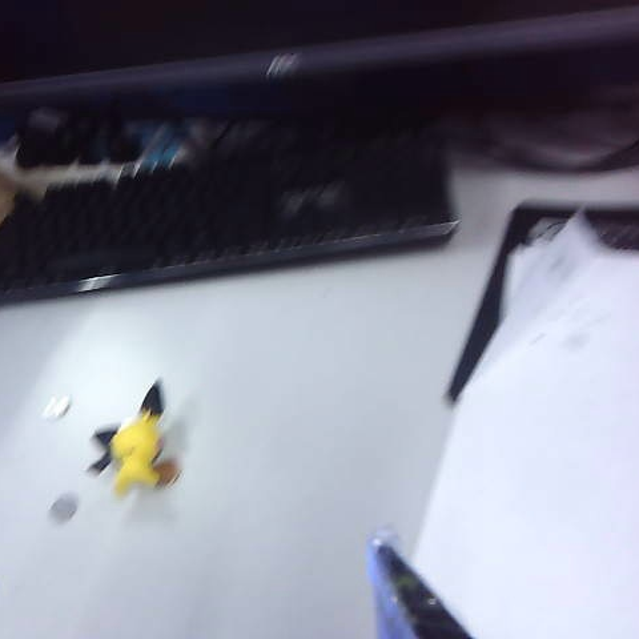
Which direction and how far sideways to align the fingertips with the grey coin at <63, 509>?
It comes to 11.4cm to the left.
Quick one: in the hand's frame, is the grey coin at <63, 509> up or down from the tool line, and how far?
It's 24.8cm down in the gripper's frame.
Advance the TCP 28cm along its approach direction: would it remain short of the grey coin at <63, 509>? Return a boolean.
false
